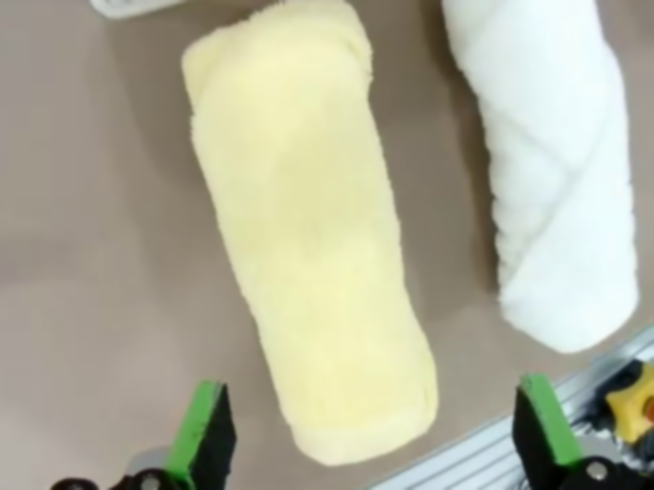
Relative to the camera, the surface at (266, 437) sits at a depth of 28.5 cm.
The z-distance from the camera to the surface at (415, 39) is 26.1 cm.
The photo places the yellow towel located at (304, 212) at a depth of 19.6 cm.
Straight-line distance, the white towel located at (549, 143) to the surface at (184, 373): 22.1 cm.
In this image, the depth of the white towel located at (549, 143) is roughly 22.0 cm.
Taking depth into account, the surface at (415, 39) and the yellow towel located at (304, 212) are 13.2 cm apart.
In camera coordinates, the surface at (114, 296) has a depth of 24.6 cm.
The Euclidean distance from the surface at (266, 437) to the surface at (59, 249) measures 15.7 cm.
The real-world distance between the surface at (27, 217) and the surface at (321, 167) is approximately 15.3 cm.
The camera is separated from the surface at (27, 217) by 22.6 cm.
